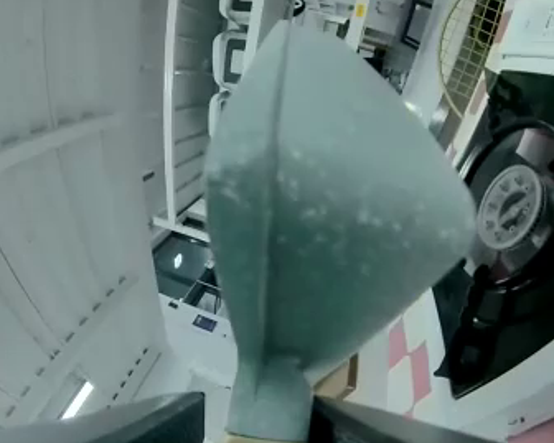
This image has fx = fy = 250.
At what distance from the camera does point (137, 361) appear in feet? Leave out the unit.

11.2

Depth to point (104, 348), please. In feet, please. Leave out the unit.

8.1

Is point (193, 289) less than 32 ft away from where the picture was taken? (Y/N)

Y

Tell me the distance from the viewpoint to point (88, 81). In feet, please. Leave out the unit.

5.3

